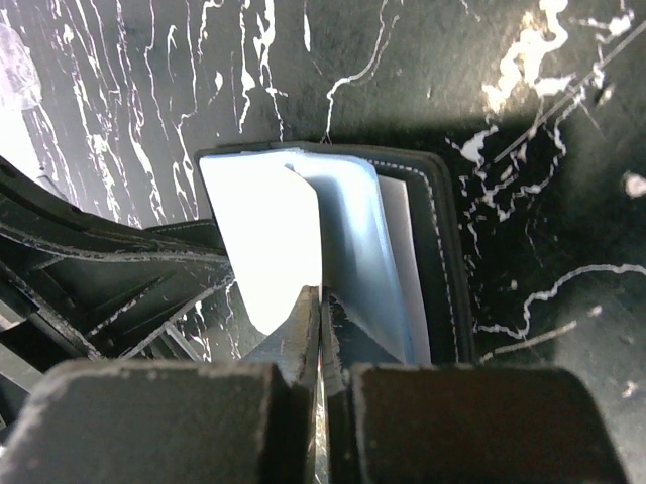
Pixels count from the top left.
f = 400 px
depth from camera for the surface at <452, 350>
5.1 inches.
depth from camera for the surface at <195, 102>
7.6 inches.
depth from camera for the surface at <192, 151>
8.4 inches.
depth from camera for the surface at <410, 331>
5.3 inches.
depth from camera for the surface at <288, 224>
6.5 inches.
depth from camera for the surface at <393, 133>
4.8 inches.
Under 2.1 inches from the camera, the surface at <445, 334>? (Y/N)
N.
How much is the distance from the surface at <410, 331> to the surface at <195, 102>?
5.8 inches.
